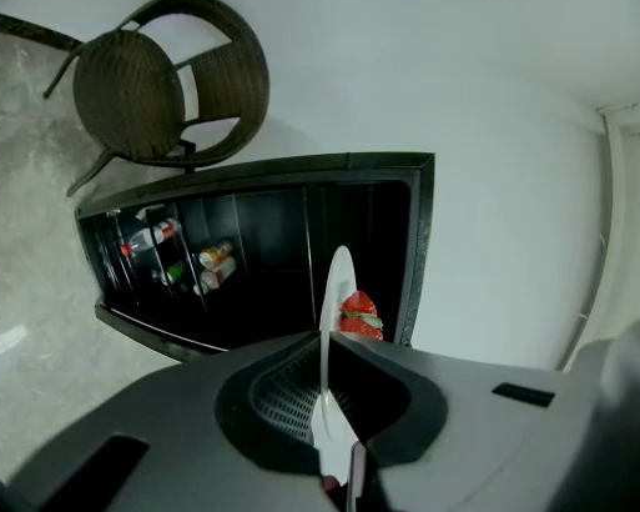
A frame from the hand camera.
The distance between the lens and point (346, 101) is 0.628 m.
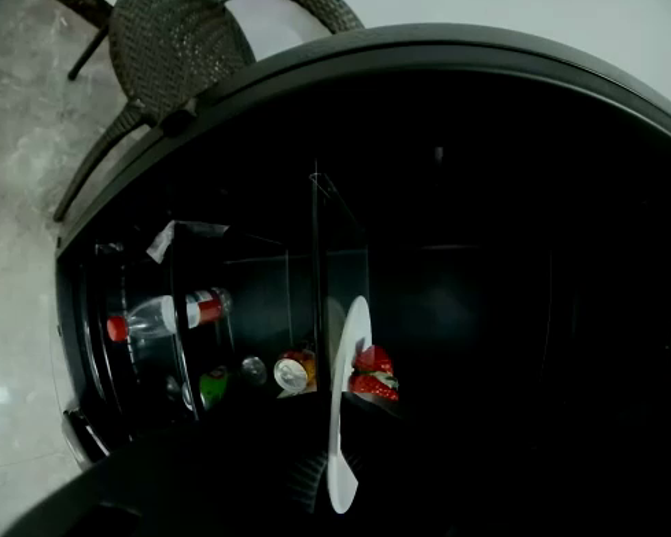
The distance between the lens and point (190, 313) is 0.305 m.
